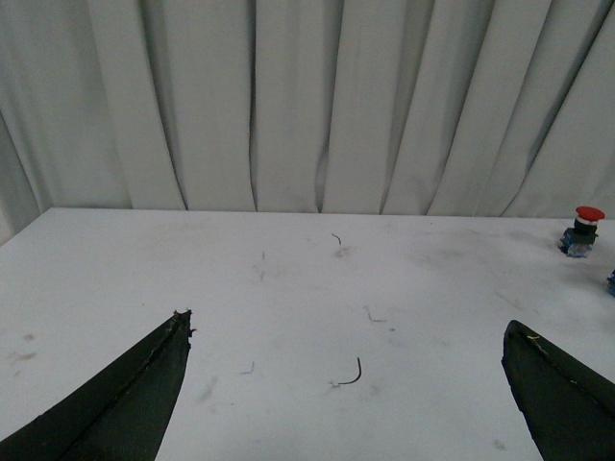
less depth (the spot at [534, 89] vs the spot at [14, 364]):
the spot at [14, 364]
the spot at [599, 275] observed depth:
57 centimeters
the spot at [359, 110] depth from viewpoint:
57 centimeters
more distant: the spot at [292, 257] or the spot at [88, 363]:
the spot at [292, 257]
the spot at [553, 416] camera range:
8 centimeters
